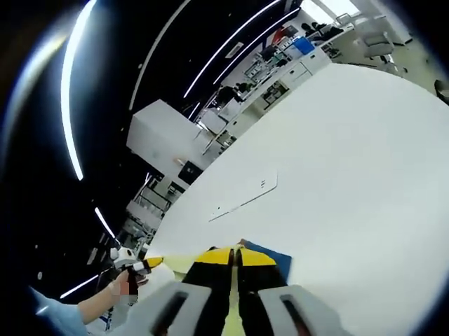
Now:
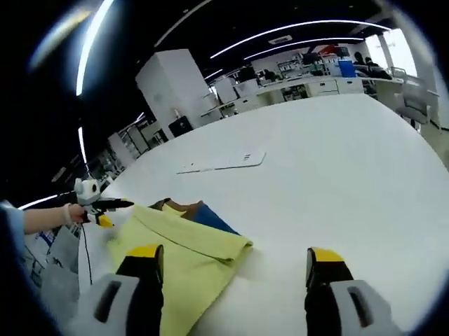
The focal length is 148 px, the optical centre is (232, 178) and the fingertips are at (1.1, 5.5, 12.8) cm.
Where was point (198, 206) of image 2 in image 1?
[241, 244]
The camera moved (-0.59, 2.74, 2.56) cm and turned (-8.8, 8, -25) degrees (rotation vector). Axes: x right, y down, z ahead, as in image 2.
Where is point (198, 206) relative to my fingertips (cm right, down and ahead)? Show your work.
Same point in image 1: (241, 244)
Lens distortion: small
With the camera's turn undone = (241, 244) rotated by (8.8, -8, 25) degrees = (198, 213)
Disparity in y = 213 − 206 = 7 px, too small to triangulate
Depth by eye ≈ 25.9 cm
Right of the camera ≈ -6.2 cm
Down from the camera ≈ 5.0 cm
Offset = (right, down, depth) − fingertips = (-6.2, 5.0, 25.9) − (1.1, 5.5, 12.8) = (-7.3, -0.5, 13.1) cm
Is that point where the fingertips would close? no
